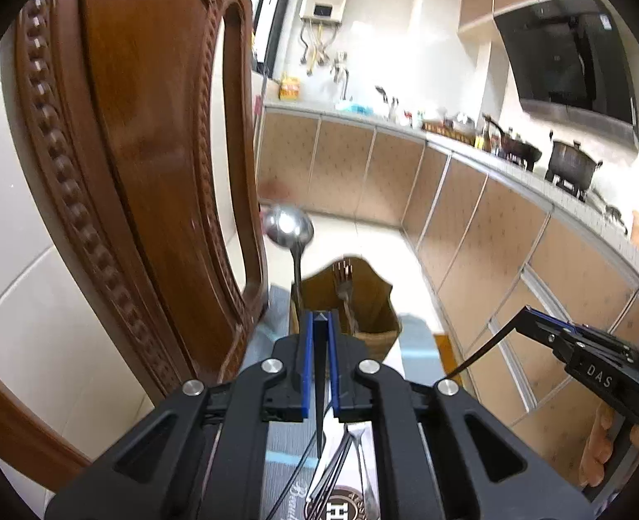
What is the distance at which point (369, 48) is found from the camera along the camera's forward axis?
1.540m

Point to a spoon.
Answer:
(370, 502)

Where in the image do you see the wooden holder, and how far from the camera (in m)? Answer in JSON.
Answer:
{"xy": [360, 304], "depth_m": 0.363}

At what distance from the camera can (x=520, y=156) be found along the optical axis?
0.925 m

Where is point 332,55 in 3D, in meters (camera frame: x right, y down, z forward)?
(0.107, -1.680, 1.607)

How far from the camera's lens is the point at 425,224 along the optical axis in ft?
4.884

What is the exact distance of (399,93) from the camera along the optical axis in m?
1.538

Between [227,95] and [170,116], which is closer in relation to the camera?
[170,116]

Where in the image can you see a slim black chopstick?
(321, 404)

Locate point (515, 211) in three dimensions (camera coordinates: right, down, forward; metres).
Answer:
(0.707, -0.167, 0.708)

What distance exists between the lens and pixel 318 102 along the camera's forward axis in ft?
6.099

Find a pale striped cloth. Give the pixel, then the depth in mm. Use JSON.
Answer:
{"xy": [419, 341], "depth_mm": 453}

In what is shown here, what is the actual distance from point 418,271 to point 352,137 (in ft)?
3.210

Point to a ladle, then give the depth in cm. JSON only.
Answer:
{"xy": [288, 227], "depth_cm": 31.0}

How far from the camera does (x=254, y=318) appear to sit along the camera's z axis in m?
0.377

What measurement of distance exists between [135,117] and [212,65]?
0.128 meters

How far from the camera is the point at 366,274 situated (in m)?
0.337

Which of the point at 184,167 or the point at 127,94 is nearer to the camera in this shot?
the point at 127,94

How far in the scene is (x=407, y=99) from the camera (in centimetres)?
155.2

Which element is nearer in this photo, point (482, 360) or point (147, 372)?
point (147, 372)

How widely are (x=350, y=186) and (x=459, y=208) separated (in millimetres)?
856

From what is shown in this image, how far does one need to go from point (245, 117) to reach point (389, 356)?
439 millimetres

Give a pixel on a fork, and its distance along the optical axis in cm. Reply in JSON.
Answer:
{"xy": [344, 279], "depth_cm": 33.3}
